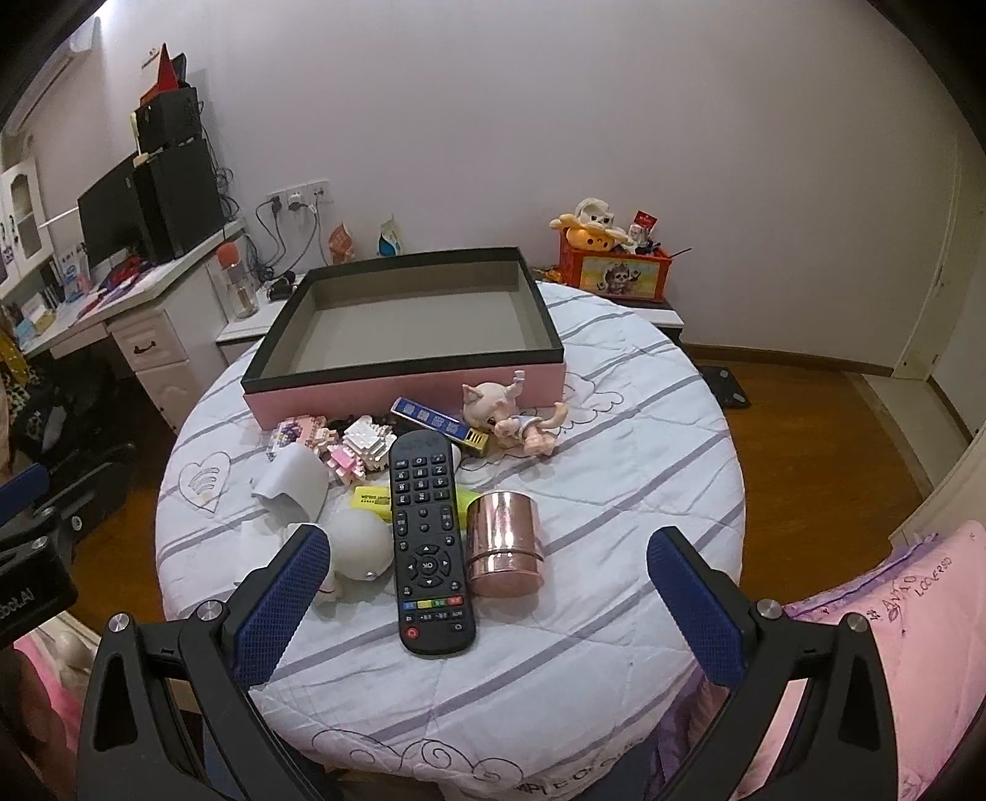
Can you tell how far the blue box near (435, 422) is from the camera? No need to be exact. 11 in
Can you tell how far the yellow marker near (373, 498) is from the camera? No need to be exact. 10 in
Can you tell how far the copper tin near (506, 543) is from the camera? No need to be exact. 8 in
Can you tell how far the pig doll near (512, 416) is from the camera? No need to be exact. 11 in
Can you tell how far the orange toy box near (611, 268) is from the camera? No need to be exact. 40 in
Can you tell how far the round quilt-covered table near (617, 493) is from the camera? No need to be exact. 10 in
